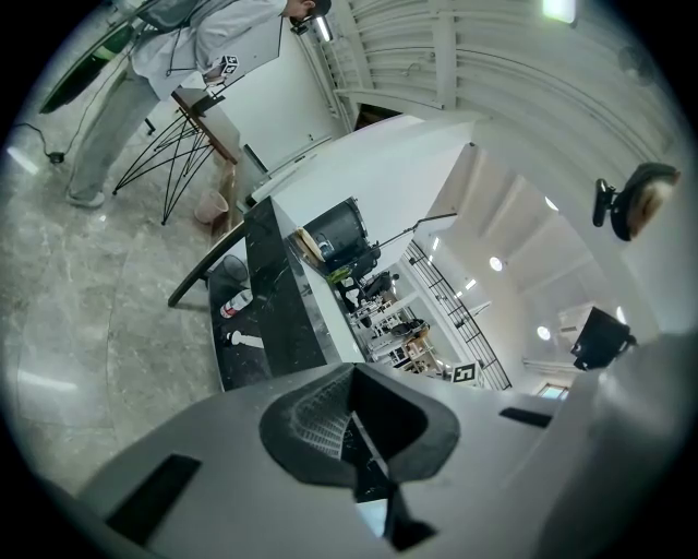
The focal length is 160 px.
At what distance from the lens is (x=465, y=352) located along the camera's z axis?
4535 millimetres

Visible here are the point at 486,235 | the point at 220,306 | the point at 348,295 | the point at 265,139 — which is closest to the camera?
the point at 220,306

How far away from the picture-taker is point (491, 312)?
470.1 centimetres

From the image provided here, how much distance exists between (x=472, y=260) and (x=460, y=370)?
644.2cm

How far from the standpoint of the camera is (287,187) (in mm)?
1111

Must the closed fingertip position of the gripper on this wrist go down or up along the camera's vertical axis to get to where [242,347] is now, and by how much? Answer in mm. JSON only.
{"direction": "down", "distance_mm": 253}

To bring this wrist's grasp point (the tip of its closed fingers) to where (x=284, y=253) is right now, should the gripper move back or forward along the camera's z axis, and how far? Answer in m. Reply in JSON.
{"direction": "forward", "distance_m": 0.354}

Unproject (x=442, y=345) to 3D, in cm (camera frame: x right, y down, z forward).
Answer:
(301.8, 218.1, 496.9)

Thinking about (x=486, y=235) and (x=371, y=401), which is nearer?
(x=371, y=401)

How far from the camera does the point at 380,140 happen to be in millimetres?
1094

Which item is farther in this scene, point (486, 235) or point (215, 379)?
point (486, 235)

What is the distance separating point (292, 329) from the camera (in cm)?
36.8

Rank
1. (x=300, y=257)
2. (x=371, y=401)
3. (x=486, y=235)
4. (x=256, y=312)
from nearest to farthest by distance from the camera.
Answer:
1. (x=371, y=401)
2. (x=256, y=312)
3. (x=300, y=257)
4. (x=486, y=235)

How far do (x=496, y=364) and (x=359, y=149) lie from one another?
6.921 meters

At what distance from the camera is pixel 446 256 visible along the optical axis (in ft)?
18.906

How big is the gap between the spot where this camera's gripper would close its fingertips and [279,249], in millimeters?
460

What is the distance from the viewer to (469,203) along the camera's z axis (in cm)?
506.8

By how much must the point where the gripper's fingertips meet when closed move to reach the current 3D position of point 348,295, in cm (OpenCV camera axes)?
(-6.0, 11.2, 178.9)

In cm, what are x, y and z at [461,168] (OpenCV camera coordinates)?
(370.7, -383.6, 435.4)

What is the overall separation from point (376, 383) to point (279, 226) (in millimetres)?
581

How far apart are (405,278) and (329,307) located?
225.46 inches

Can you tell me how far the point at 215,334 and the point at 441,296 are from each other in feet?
20.321

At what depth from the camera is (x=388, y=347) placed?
3.431 m

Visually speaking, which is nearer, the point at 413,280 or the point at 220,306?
the point at 220,306

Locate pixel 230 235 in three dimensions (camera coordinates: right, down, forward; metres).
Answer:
(-0.549, -0.206, 0.627)

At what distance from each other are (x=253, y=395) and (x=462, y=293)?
6.525 metres

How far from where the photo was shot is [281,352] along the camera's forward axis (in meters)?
0.354
